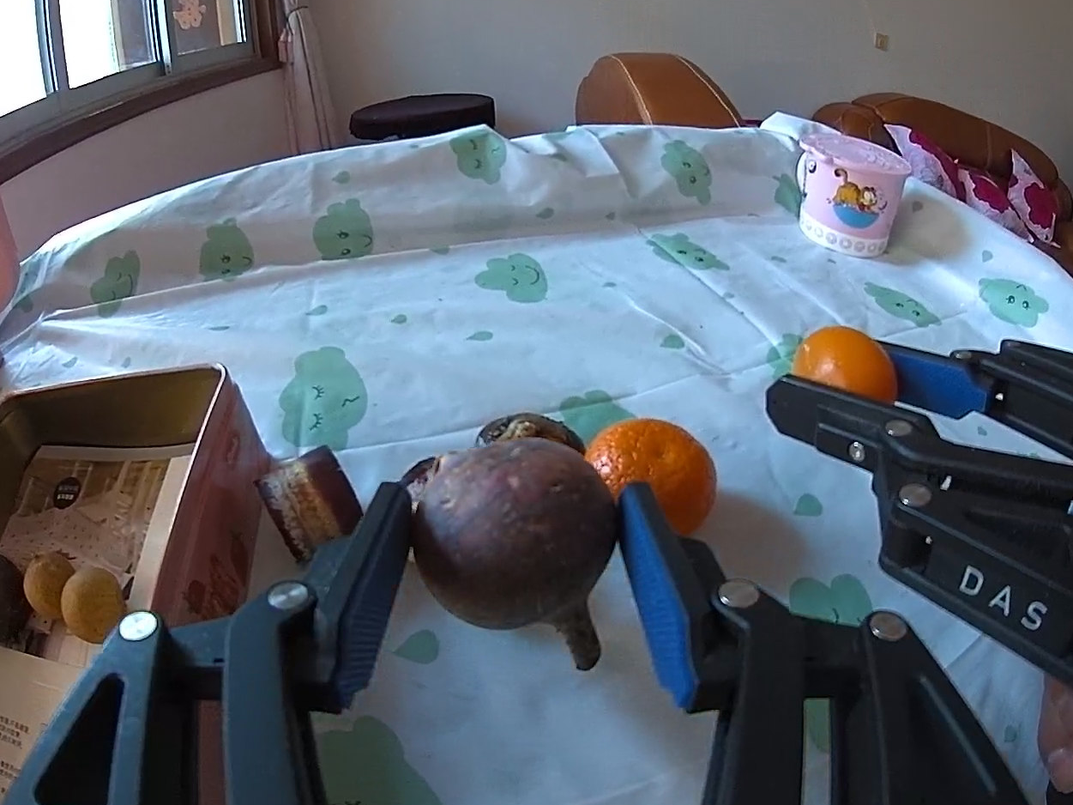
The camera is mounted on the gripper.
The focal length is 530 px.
**Question:** Does the width of the dark round fruit at column 516, row 523 fall short of 1.1 inches?
**Answer:** No

**Question:** How do I get the small orange at column 640, row 450 to the location of the dark round fruit at column 516, row 523? Answer in camera directions: left/right, up/down, forward/back.
**Answer:** 1.5 inches left, 0.2 inches down, 2.3 inches back

